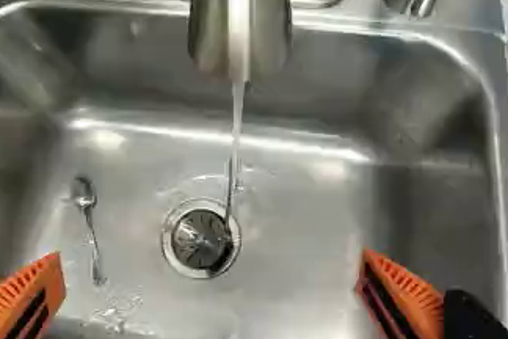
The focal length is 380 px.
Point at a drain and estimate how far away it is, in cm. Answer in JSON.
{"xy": [198, 245], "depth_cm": 53.4}
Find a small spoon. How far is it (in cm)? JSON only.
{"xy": [83, 190], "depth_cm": 55.5}
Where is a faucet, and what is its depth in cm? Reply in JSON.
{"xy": [240, 8], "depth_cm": 16.4}
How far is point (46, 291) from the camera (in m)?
0.17
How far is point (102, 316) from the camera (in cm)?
50.8
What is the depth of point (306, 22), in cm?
38.0
